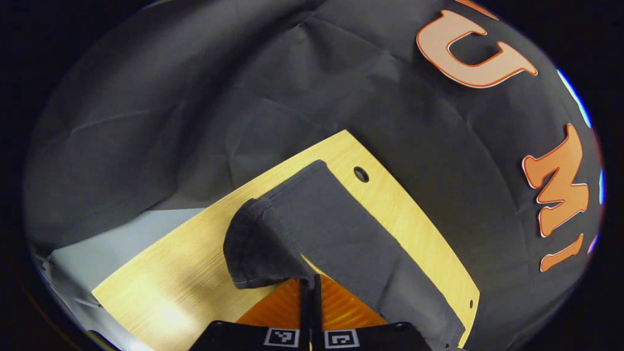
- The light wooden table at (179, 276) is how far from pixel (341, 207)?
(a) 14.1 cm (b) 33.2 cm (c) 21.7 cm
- b
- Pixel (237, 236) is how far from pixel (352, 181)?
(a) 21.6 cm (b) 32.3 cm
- b
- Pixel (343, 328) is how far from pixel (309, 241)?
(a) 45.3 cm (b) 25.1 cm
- b
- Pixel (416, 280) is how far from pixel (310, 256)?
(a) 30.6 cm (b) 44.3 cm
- a
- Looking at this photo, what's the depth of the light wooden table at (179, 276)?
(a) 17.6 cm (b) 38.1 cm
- a
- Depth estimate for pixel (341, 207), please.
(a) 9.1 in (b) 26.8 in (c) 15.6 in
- c
